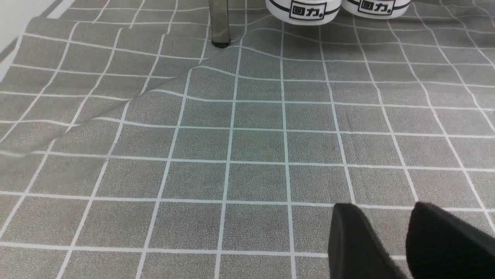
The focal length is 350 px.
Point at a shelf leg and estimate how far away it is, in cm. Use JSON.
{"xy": [220, 23], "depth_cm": 42.0}
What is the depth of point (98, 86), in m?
0.368
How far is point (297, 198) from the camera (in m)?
0.268
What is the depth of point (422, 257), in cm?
10.6
